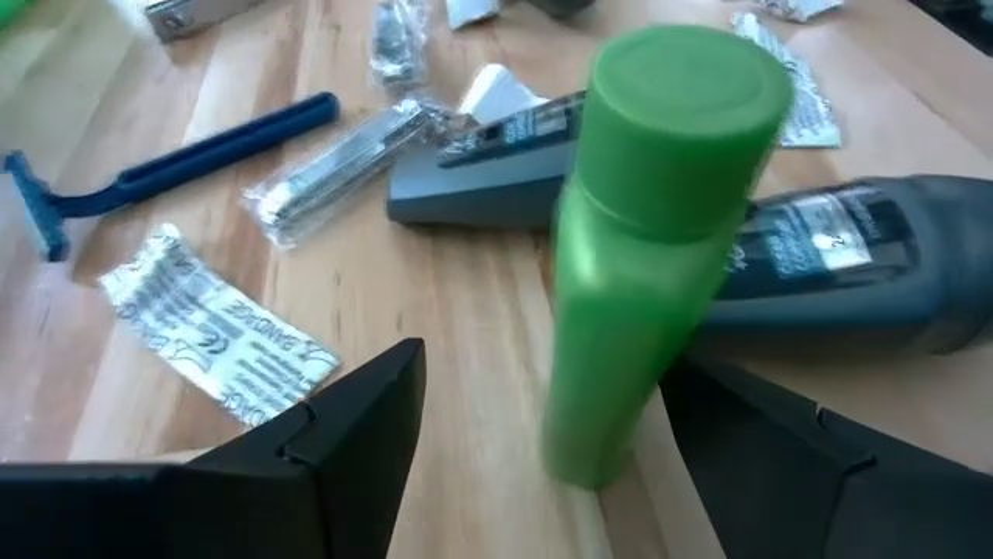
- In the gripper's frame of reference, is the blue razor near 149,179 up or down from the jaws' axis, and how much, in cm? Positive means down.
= -2.8
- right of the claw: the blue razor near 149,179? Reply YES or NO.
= NO.
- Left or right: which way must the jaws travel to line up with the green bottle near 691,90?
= right
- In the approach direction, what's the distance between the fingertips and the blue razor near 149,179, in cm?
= 9.4
